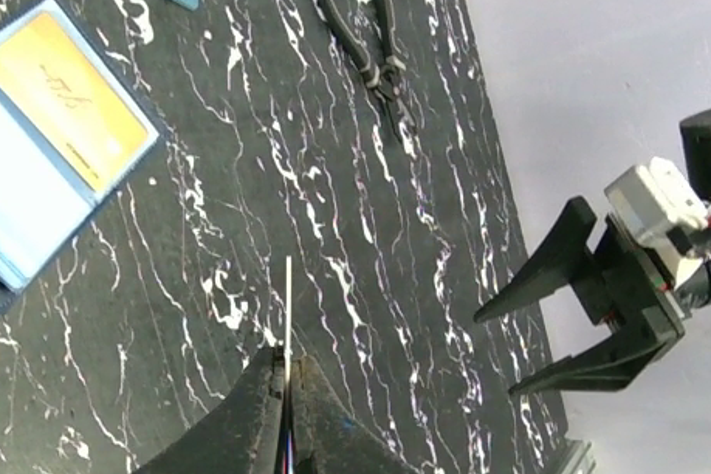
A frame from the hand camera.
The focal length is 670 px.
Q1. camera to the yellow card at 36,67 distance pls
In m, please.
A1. Looks like 0.348 m.

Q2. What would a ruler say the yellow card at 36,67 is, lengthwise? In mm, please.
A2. That's around 87 mm.

